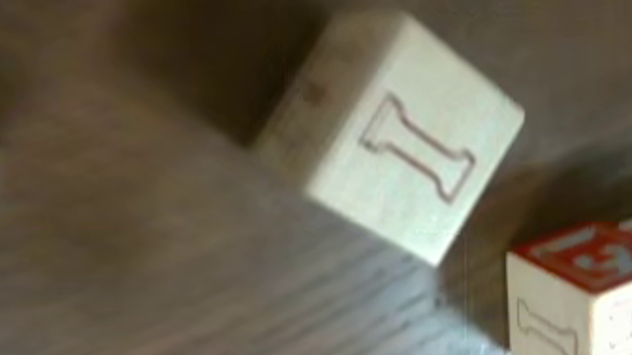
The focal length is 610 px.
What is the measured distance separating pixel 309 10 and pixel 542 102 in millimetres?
60

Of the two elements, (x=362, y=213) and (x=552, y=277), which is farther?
(x=552, y=277)

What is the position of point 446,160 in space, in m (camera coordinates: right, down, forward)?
(0.021, -0.003, 0.098)

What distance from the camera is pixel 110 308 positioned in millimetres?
116

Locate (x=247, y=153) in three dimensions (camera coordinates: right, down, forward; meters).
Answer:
(-0.013, -0.004, 0.118)

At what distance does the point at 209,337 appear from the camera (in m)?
0.123

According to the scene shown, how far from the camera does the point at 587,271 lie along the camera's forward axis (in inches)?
5.05

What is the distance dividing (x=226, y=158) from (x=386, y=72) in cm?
3.9

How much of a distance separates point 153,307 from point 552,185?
0.096m

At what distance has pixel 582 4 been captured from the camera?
0.137 metres

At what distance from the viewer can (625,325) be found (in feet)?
0.400

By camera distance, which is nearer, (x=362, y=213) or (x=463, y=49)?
(x=362, y=213)

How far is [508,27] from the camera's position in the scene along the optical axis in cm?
13.2

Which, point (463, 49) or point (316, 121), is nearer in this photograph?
point (316, 121)

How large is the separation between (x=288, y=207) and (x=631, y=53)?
0.094 metres

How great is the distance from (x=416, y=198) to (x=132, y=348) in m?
0.063

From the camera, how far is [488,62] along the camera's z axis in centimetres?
13.2

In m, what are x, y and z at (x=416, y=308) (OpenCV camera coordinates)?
(0.024, 0.031, 0.139)

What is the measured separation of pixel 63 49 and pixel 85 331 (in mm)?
50

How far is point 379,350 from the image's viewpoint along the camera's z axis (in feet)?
0.454

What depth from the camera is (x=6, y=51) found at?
10.2 centimetres
